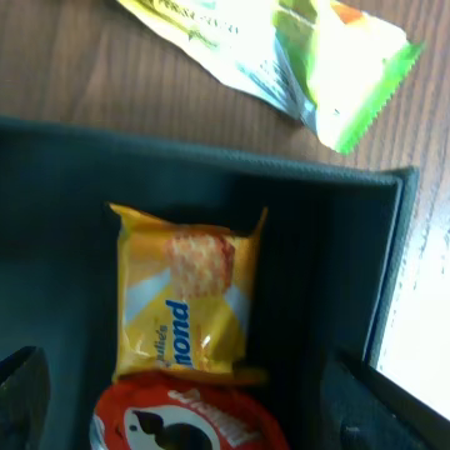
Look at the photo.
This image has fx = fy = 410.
In this shot, the vertical image direction of the yellow packet at x=186, y=263 with respect to the Apollo packet at x=309, y=54 is down.
Taking the Apollo packet at x=309, y=54 as reference, the yellow packet at x=186, y=263 appears on the left side in the photo.
